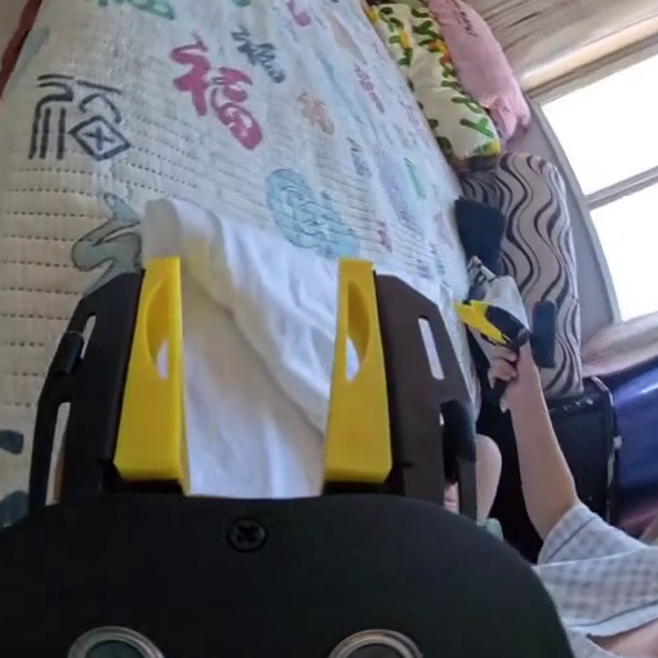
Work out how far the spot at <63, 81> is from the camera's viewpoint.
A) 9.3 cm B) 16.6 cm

B

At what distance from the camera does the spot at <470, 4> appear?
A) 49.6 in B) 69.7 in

B

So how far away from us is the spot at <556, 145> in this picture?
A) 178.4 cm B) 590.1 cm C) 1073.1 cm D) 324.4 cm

A

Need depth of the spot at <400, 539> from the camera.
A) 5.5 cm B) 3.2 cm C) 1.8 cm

A

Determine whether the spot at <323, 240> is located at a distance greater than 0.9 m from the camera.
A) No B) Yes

A

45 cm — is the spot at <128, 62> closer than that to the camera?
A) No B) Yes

B

